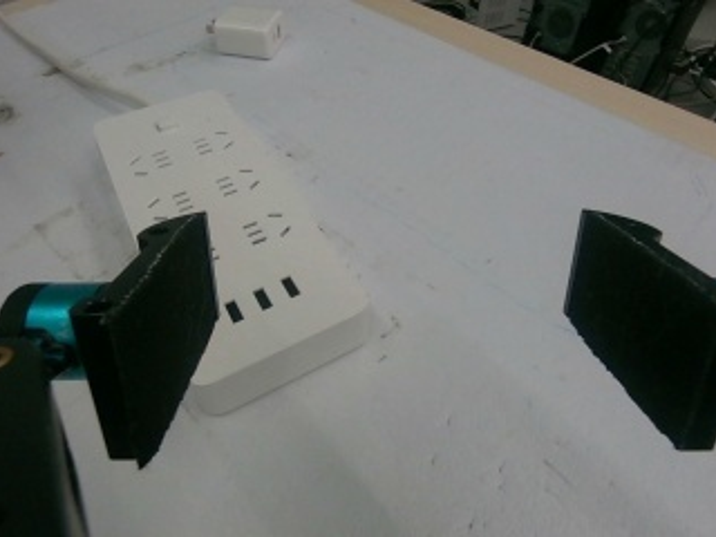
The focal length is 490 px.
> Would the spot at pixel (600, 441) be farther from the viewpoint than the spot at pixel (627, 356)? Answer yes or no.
yes
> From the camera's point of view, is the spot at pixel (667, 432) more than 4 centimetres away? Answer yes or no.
yes
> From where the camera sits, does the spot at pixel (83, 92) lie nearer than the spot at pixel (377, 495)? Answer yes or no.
no
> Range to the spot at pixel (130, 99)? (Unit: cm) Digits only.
36.6
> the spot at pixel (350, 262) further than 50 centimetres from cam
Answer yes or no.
no
